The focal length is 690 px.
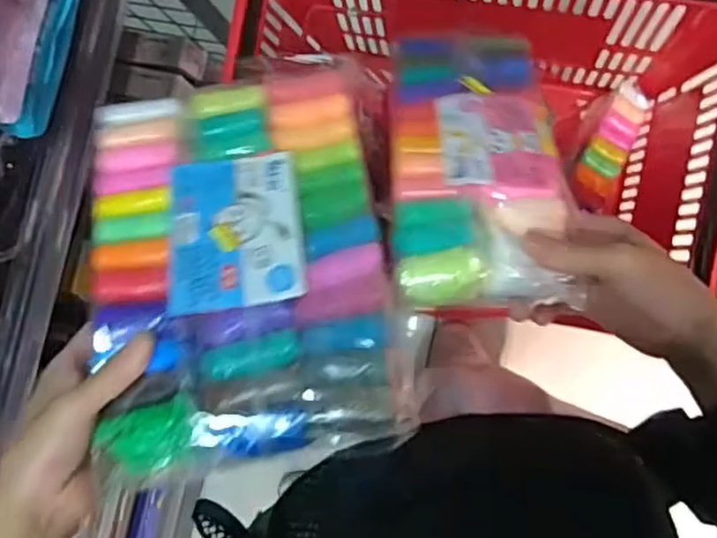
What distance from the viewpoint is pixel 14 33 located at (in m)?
0.596

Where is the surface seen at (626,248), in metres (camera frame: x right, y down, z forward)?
(0.164, -0.013, 0.423)

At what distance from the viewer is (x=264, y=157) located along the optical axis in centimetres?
46.3

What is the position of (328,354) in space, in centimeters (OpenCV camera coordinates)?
(-1.7, 4.8, 39.0)

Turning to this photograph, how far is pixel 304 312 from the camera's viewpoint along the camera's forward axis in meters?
0.423

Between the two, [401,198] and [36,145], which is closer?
[401,198]

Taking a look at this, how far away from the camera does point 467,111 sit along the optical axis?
19.89 inches

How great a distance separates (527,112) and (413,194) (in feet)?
0.370

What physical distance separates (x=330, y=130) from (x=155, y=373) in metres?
0.201

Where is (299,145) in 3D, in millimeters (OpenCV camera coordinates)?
(-41, -84, 475)

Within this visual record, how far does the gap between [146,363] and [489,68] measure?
349 millimetres

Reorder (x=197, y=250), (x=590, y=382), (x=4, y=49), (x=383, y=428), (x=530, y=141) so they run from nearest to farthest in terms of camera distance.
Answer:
(x=383, y=428), (x=197, y=250), (x=530, y=141), (x=4, y=49), (x=590, y=382)

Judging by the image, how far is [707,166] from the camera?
64.6 centimetres

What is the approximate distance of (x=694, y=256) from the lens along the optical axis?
622 mm

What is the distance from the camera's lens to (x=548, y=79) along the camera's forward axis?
86.9 cm

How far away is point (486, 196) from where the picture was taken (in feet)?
1.492

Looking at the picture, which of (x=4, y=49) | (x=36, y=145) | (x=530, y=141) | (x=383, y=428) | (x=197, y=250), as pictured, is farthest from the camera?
(x=36, y=145)

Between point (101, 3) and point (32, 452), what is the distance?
1.611ft

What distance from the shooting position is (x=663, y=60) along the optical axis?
0.780 metres

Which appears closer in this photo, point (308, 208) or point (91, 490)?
point (91, 490)

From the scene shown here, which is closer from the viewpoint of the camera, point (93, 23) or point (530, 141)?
point (530, 141)

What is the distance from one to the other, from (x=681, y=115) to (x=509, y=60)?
279mm

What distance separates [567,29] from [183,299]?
496 millimetres
